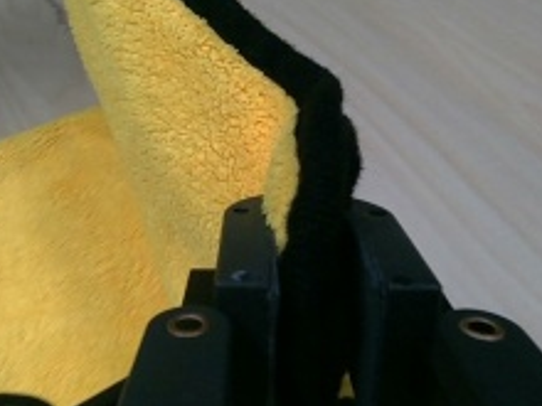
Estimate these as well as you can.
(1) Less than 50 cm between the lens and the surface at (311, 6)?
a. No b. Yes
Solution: b
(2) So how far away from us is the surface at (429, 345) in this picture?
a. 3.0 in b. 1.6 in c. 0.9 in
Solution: a
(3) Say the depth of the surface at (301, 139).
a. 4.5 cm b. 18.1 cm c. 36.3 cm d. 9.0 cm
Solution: d
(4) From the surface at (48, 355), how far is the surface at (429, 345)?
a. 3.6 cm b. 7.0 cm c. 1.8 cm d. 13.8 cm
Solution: d
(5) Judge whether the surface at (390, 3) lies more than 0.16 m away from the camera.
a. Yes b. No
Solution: a
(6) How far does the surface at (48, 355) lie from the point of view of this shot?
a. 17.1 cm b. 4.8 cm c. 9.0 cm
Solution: a
